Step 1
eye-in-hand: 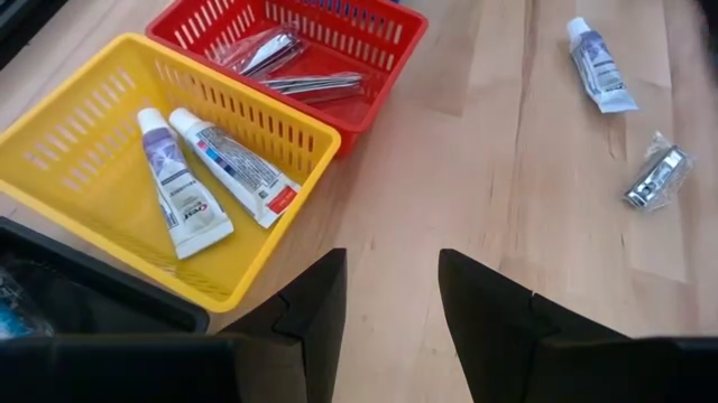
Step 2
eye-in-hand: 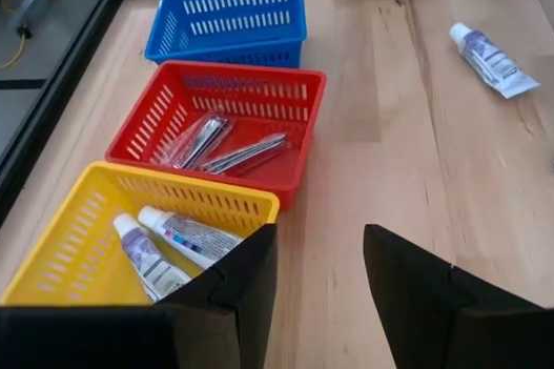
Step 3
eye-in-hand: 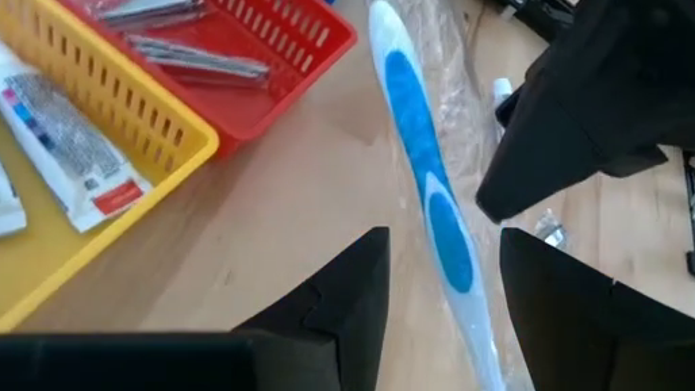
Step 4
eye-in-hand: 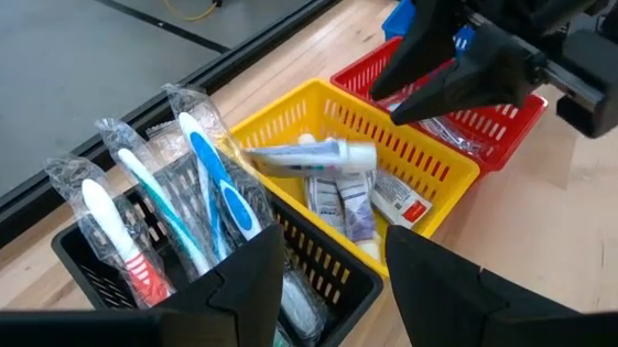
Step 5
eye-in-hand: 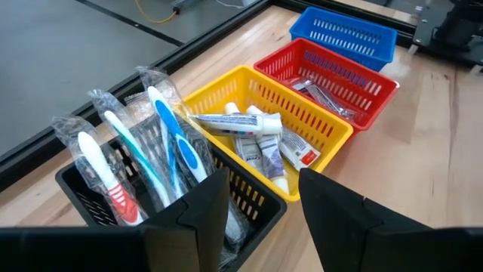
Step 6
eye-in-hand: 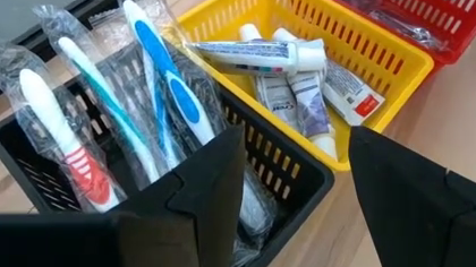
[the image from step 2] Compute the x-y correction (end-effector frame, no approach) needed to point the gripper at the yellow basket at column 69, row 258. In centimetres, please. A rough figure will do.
Go 17 centimetres to the left and 8 centimetres down.

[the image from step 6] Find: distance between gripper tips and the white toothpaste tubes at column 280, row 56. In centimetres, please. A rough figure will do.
It's 15 centimetres.

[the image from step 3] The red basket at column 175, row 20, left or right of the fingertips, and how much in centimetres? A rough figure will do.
Just about 16 centimetres to the left.

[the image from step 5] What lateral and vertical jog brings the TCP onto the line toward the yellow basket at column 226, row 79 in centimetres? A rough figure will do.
The move is 3 centimetres to the left and 2 centimetres up.

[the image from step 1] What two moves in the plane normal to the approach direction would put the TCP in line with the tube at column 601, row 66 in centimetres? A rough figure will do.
19 centimetres to the right and 6 centimetres up should do it.

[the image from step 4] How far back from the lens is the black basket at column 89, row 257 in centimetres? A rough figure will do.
Around 21 centimetres.

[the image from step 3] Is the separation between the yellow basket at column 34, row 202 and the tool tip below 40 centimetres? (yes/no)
Yes

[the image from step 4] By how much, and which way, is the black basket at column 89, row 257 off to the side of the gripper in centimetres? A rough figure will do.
Around 14 centimetres to the left.

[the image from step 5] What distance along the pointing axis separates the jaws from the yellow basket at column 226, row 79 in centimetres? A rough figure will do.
Roughly 20 centimetres ahead of the tips.

